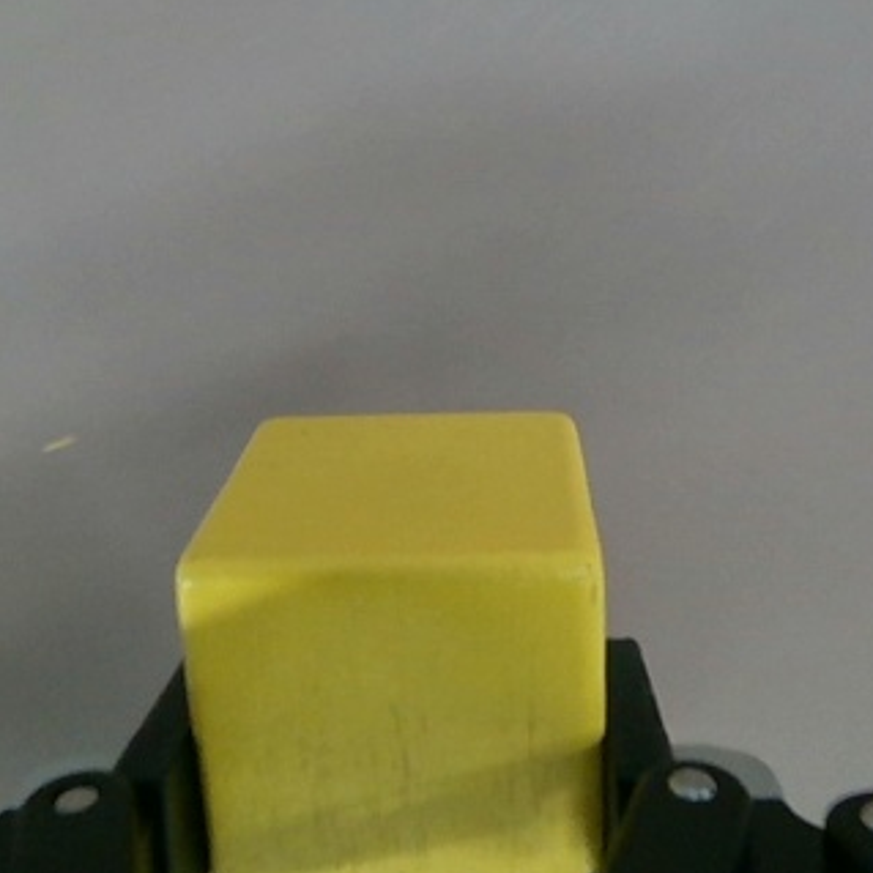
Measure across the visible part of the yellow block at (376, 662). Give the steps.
Real span ~ 4.9 cm
Edge pixels: (187, 662), (600, 662)
Span in the image = 600 - 187 = 413 px
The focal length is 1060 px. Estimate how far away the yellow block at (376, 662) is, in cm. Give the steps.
Depth = focal length * real span / span in the image = 1060 * 4.9 / 413 = 12.6 cm
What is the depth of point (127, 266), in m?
0.436
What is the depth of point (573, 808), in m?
0.127
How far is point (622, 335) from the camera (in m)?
0.438
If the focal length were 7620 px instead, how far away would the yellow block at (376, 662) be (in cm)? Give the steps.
Depth = focal length * real span / span in the image = 7620 * 4.9 / 413 = 90.4 cm
